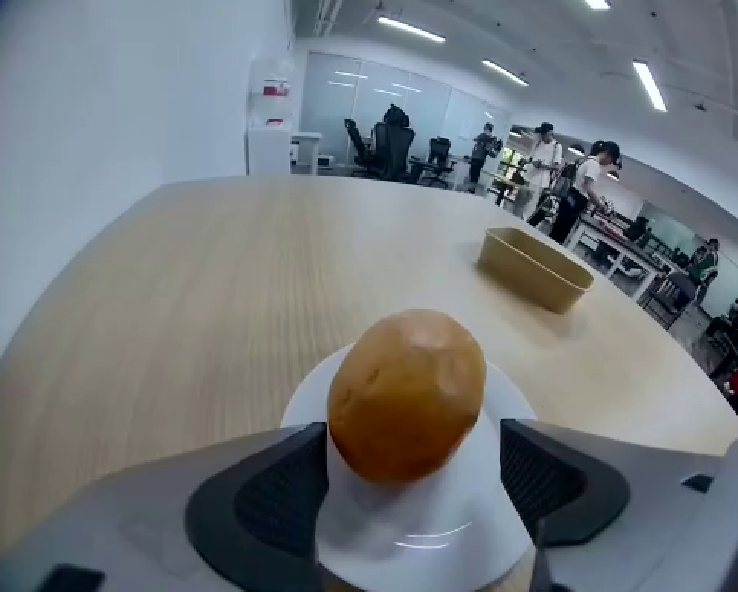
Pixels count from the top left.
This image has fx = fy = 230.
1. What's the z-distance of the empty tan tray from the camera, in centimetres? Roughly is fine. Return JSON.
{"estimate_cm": 23}
